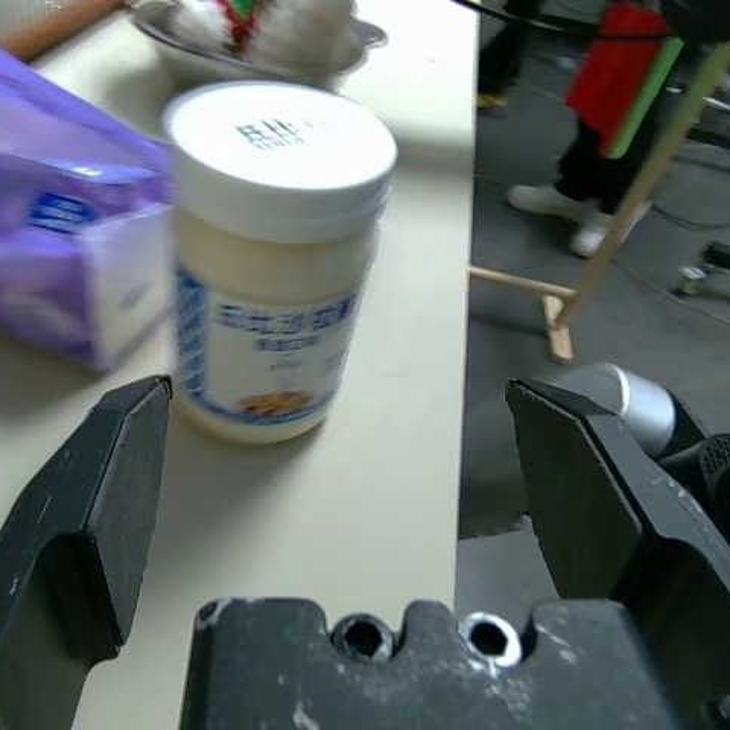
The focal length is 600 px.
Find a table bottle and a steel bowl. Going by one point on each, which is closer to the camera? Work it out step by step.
Table bottle: pixel (269, 274), depth ≈ 14.5 cm
Steel bowl: pixel (206, 66), depth ≈ 33.8 cm
Compare the depths: 14.5 < 33.8
Closer: table bottle
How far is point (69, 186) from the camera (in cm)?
18.5
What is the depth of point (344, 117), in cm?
15.6
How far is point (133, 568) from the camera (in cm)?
8.1
